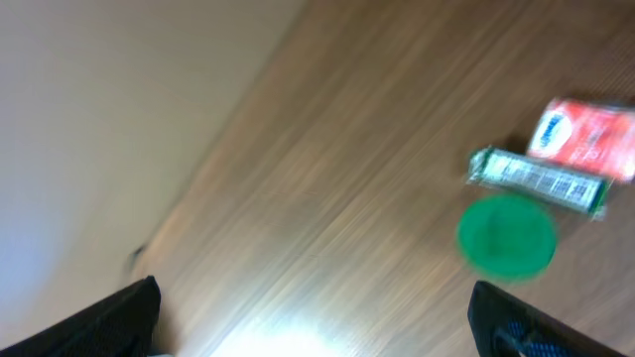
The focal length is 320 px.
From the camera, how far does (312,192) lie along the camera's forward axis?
1.371 ft

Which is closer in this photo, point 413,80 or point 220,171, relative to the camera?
point 413,80

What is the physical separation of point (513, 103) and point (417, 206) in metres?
0.141

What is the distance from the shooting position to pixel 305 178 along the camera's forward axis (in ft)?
1.398

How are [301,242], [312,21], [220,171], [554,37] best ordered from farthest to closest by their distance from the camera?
[220,171] > [312,21] > [301,242] > [554,37]

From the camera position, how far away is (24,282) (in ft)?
1.530

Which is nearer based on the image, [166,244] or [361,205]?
[361,205]

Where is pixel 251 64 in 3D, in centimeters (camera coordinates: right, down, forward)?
(-9.7, -17.3, 49.3)

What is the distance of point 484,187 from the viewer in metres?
0.323

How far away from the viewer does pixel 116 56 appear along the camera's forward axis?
361 millimetres

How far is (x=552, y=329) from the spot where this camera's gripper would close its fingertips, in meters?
0.057

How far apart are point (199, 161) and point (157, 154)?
0.067m

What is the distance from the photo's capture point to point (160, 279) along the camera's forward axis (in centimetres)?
53.0

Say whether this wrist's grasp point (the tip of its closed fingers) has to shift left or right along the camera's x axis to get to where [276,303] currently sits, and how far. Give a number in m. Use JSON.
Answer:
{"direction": "left", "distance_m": 0.049}

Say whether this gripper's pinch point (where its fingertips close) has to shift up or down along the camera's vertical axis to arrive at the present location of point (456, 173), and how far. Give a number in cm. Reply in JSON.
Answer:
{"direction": "up", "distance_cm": 4.0}

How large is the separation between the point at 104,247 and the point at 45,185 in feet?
0.549

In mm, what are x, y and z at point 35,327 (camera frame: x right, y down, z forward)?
(-469, 253, 537)

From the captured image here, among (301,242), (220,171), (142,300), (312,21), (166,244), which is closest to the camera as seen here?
(142,300)

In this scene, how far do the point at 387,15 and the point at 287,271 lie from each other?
1.150 feet

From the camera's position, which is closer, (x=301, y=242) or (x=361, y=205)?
(x=361, y=205)

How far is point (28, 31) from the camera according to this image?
0.298 meters

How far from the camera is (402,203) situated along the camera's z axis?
360 mm

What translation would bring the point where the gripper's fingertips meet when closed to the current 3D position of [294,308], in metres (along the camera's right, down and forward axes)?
(-0.025, 0.130, 0.309)

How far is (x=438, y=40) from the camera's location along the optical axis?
369 mm

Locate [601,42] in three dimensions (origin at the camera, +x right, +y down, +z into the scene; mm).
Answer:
(265, -125, 294)

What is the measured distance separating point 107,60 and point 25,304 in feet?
1.361

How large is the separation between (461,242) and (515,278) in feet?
0.170
